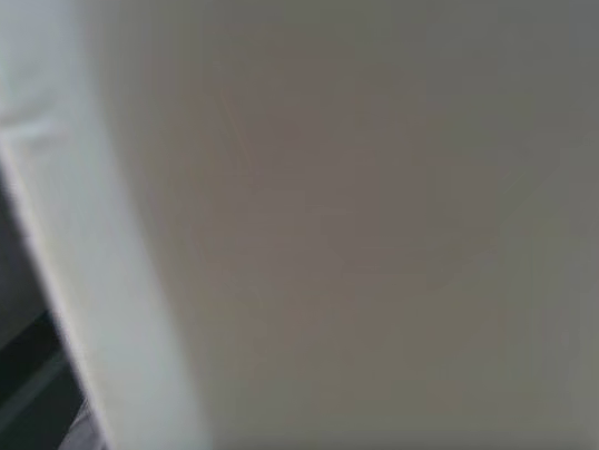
Operator: Figure out whether the point at (506, 186) or the point at (353, 443) is nearer the camera. Answer in a sentence.
Robot: That would be the point at (506, 186).
Operator: From where this photo was taken, how far away is the blurred white panel at pixel (373, 219) in inches? Tell me briefly.
Robot: About 1.8 inches from the camera.
Operator: Looking at this photo, what's the depth of the point at (140, 103) in inches? Answer in a sentence.
Robot: I'd say 1.2 inches.
Operator: Quick one: depth of the point at (327, 329) in inches? Answer in a sentence.
Robot: I'd estimate 1.8 inches.
Operator: depth of the point at (120, 342)
(Unit: inches) Tell me briefly.
Robot: Maybe 1.7 inches.
Operator: What is the depth value of the point at (231, 324) in inches? Tell me briefly.
Robot: About 1.9 inches.
